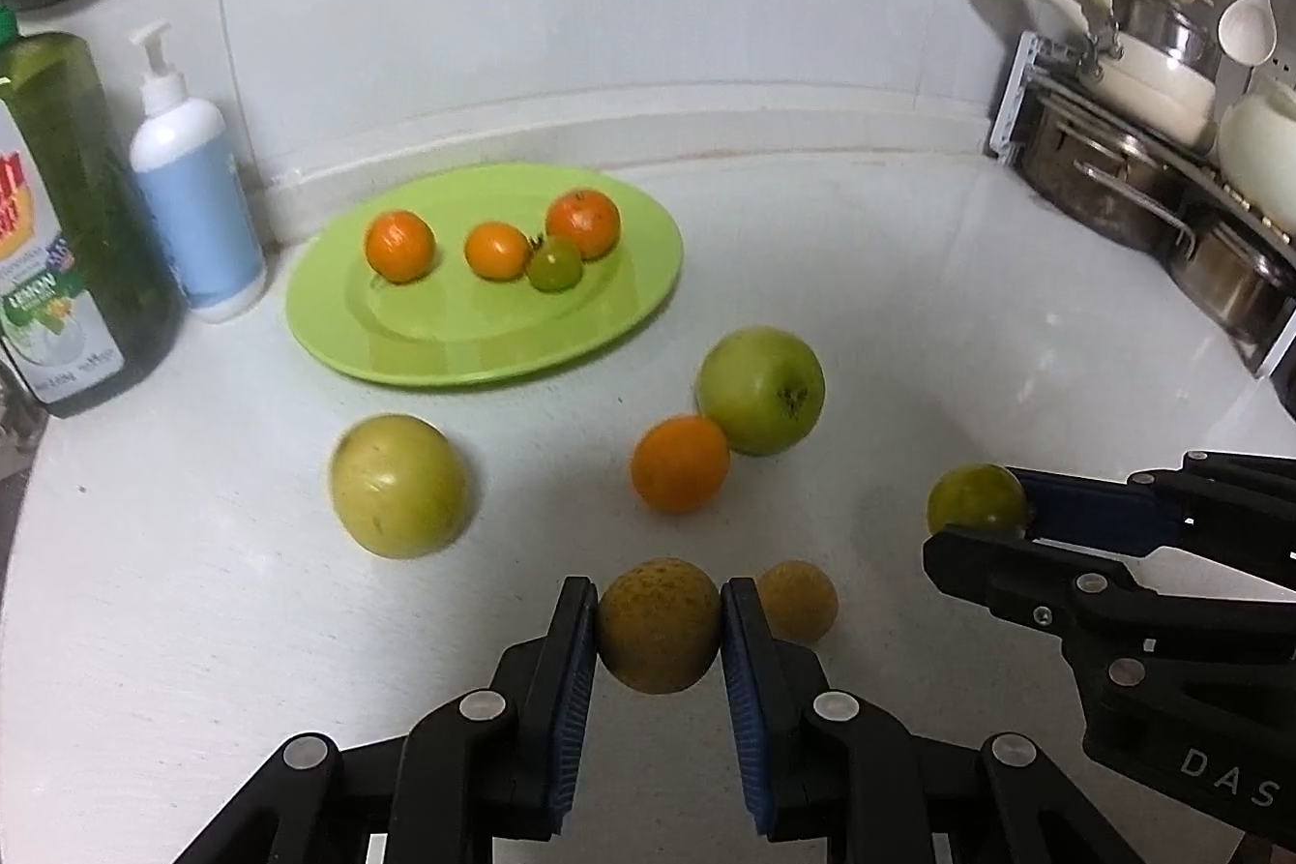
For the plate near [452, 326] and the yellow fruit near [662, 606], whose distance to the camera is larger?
plate

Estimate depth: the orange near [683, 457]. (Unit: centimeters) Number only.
20.7

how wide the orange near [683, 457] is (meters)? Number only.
0.038

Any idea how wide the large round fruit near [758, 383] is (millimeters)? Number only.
46

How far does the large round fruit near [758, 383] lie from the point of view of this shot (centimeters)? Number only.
21.4

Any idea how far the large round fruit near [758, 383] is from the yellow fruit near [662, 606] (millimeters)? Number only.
124

